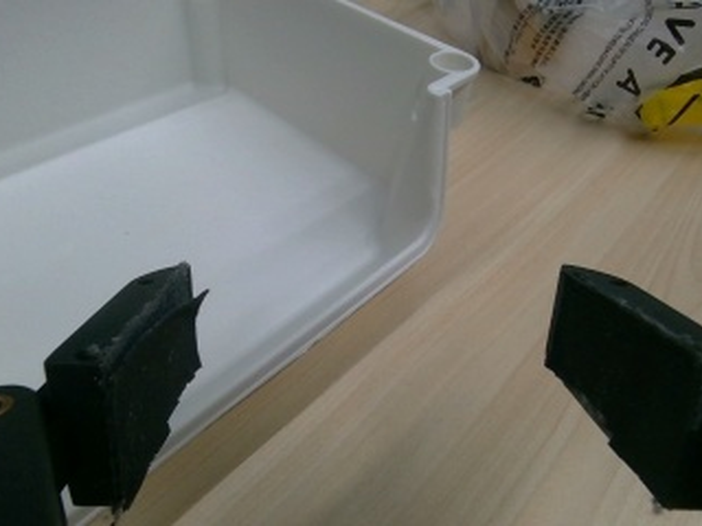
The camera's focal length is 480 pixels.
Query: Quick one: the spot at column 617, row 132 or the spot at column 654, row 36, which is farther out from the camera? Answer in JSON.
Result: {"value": "spot at column 617, row 132"}
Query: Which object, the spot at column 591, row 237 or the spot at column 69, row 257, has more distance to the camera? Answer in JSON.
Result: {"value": "spot at column 591, row 237"}
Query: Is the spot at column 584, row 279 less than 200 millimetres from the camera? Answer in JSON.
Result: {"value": true}
